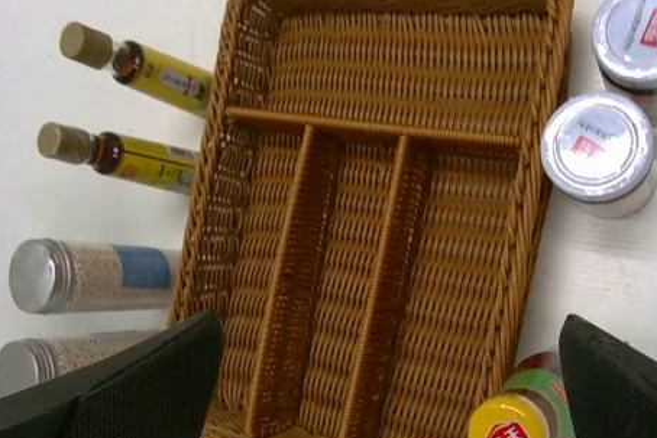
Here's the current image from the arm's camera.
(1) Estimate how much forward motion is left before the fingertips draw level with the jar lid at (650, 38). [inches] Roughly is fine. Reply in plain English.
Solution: Close to 8 in.
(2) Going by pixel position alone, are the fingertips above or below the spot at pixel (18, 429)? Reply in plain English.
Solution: In the 2D image, the fingertips are above the spot at pixel (18, 429).
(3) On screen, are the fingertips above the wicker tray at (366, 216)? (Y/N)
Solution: N.
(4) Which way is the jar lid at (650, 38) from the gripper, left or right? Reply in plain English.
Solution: Should be right.
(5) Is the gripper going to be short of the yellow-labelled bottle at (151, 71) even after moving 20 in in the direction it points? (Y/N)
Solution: N
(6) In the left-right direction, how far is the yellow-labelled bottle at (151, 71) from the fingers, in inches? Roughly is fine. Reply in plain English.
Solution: Should be 9 in to the left.
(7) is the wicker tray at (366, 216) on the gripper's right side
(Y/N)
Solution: N
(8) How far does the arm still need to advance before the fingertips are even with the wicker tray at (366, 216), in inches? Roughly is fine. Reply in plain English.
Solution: Approx. 10 in.
